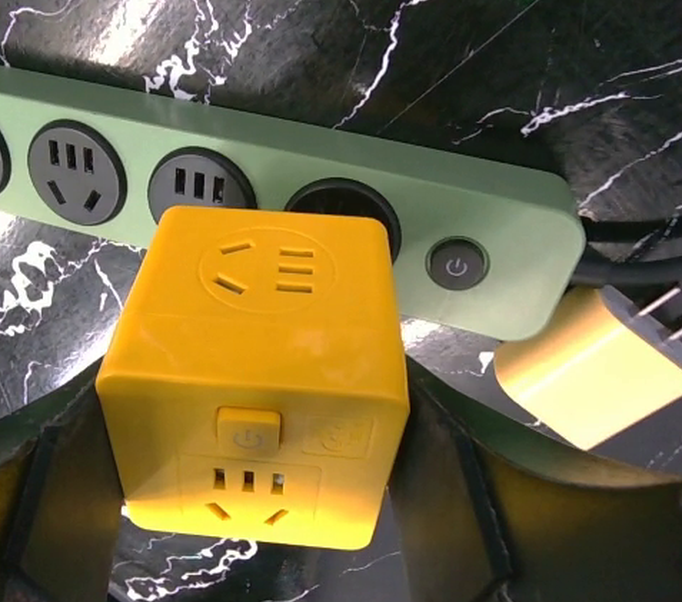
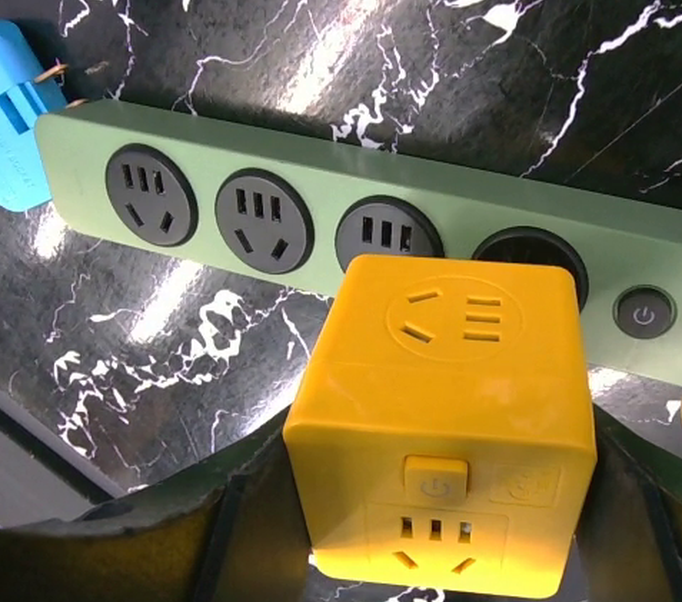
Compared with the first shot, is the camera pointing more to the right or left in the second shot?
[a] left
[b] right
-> [a]
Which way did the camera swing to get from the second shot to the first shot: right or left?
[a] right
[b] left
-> [a]
